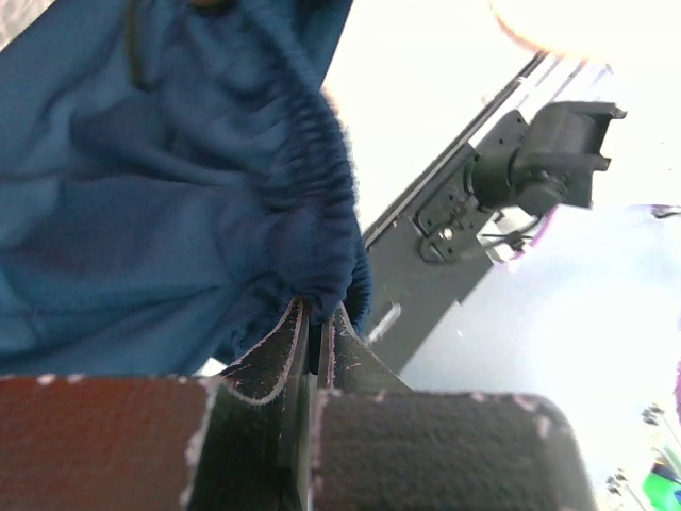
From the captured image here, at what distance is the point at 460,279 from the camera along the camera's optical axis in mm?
461

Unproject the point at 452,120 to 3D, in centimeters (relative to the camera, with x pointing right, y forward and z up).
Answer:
(12.6, 45.9, 15.2)

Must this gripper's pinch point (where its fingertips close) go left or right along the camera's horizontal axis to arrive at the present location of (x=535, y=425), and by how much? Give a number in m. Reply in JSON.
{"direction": "right", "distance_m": 0.022}

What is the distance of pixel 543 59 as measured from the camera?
1.703 feet

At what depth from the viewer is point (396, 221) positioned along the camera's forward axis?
0.427m

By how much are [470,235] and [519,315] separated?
12.9 cm

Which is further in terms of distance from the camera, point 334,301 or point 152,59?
point 152,59

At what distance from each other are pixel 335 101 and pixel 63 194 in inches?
9.58

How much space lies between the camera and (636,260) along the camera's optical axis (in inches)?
23.90

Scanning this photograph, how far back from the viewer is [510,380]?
1.631 feet

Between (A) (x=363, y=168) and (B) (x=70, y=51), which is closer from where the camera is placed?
(B) (x=70, y=51)

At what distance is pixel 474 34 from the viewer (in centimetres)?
47.0

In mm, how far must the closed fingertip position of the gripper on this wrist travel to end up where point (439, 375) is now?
341

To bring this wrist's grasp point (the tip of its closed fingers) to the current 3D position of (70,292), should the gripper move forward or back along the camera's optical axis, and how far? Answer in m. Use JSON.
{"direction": "forward", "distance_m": 0.107}

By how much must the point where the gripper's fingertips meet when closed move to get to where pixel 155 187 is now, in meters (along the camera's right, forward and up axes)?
(-0.117, 0.130, 0.065)

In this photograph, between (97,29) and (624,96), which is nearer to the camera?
(97,29)

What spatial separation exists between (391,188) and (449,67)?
158 millimetres

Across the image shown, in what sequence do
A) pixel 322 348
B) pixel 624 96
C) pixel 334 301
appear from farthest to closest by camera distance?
pixel 624 96
pixel 334 301
pixel 322 348

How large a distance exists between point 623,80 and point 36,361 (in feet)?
2.417

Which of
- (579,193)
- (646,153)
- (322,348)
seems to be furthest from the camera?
(579,193)

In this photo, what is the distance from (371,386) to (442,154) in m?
0.414

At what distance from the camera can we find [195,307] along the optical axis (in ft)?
0.891

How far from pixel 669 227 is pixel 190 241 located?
718mm

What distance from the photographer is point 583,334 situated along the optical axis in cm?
55.7

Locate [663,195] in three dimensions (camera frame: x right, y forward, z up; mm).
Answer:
(248, 315, 48)

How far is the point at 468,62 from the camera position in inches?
18.39

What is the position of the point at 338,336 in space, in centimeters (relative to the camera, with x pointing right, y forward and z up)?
(0.0, 10.4, -2.0)
